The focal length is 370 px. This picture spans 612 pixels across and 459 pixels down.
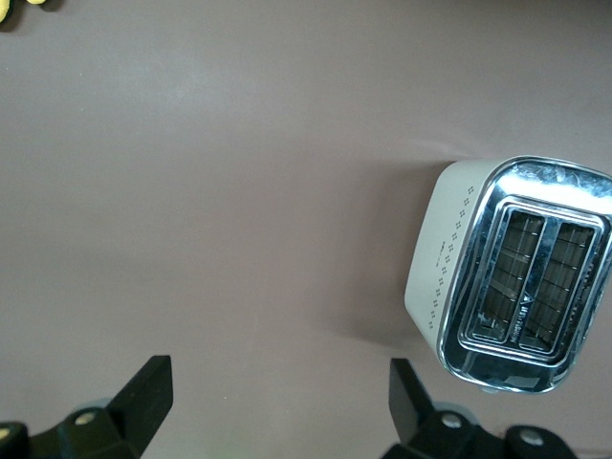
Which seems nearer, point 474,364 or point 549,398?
point 474,364

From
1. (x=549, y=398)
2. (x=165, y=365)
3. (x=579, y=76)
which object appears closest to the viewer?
(x=165, y=365)

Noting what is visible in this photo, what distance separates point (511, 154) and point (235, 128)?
40.0cm

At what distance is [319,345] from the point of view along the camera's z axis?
1.912ft

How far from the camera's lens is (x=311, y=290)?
1.867 feet

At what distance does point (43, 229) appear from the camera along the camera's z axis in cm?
56.2

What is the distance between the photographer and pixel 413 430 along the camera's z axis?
11.4 cm

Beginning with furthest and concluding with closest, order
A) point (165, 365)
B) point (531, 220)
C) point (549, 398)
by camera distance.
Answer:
point (549, 398)
point (531, 220)
point (165, 365)

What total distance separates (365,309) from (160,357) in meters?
0.459

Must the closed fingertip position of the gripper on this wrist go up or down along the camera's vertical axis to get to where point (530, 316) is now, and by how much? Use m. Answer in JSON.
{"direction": "down", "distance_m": 0.034}

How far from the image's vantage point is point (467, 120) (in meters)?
0.526

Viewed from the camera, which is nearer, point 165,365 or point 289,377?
point 165,365

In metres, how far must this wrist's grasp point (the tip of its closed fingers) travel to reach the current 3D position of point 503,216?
0.296

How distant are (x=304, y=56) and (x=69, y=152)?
37.3 centimetres

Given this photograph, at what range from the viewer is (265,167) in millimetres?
542

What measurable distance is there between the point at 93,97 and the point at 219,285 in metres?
0.331

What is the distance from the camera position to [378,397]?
595mm

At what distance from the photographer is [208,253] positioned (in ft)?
1.848

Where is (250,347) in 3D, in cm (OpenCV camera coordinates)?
(-9.3, 18.5, 58.6)

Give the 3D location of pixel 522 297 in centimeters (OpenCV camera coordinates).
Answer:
(22.3, 7.0, 38.3)

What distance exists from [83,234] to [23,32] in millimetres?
296

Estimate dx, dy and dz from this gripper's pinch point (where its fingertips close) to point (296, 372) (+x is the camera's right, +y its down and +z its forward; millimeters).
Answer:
(-8, 167, 427)

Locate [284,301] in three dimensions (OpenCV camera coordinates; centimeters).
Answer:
(-3.7, 10.9, 57.3)

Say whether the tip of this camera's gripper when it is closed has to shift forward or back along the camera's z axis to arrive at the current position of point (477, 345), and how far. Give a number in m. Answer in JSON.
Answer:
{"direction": "forward", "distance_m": 0.225}

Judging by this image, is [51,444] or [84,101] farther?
[84,101]

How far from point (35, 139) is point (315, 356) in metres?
0.534

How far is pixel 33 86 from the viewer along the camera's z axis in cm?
53.0
